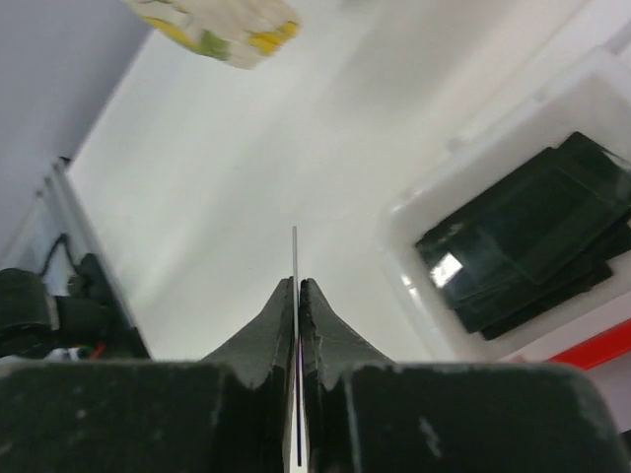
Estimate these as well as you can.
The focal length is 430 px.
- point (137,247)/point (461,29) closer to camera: Point (461,29)
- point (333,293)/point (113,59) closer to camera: Point (333,293)
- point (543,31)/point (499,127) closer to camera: Point (499,127)
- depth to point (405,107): 36 cm
